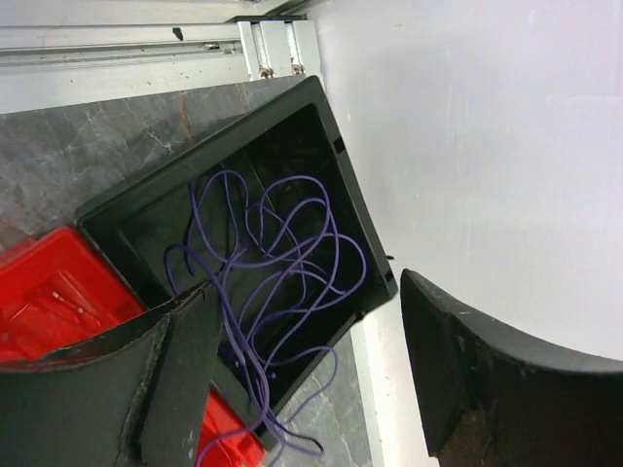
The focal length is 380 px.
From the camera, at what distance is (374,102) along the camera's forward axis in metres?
0.279

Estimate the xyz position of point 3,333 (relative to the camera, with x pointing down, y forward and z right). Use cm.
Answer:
(4.4, 16.9, -14.0)

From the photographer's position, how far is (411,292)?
0.133m

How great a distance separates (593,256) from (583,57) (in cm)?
10.5

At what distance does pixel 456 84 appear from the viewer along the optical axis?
232mm

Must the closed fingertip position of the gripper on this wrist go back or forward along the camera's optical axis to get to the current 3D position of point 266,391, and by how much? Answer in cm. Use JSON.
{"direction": "forward", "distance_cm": 3.3}

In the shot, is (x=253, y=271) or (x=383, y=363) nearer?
(x=253, y=271)

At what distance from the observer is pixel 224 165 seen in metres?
0.231

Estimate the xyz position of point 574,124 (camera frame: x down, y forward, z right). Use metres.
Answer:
(-0.057, 0.196, 0.134)

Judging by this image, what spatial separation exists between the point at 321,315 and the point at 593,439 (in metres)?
0.229

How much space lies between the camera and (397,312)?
338 millimetres

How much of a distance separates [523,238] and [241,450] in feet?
0.654

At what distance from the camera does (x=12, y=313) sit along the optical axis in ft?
0.557

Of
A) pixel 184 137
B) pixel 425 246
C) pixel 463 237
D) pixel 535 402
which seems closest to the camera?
pixel 535 402

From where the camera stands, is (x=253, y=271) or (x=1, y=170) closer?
(x=1, y=170)

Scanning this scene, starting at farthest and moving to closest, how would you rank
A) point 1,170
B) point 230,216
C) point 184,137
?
point 230,216 → point 184,137 → point 1,170

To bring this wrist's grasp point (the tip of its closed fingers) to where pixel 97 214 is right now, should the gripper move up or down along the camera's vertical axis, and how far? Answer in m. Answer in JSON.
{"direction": "up", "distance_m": 0.026}

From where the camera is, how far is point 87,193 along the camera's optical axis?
18.7 centimetres

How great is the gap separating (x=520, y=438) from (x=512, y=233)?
20.0 centimetres

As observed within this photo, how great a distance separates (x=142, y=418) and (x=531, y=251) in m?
0.232

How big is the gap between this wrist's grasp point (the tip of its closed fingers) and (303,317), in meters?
0.131

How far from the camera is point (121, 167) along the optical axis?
0.197 meters

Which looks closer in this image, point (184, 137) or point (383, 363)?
point (184, 137)

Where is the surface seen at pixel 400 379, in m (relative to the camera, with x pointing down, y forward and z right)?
(0.141, 0.368, 0.080)

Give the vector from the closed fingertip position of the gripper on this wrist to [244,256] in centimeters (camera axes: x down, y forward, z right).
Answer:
(-0.5, 10.1, -4.5)

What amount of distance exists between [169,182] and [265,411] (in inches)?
4.56

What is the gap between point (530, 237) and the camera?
0.765 ft
